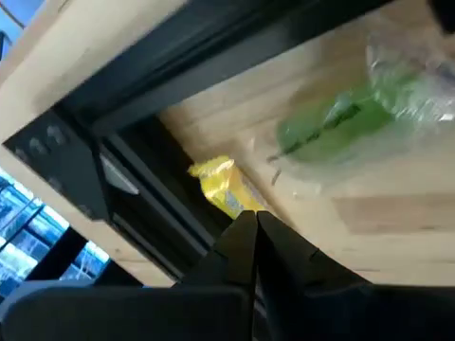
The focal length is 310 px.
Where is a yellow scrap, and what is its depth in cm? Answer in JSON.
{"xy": [224, 185], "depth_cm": 12.5}
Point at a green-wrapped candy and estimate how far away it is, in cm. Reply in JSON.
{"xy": [337, 117], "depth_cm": 9.2}
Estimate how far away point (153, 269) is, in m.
0.254
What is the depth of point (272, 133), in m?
0.109
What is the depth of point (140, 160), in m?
0.121
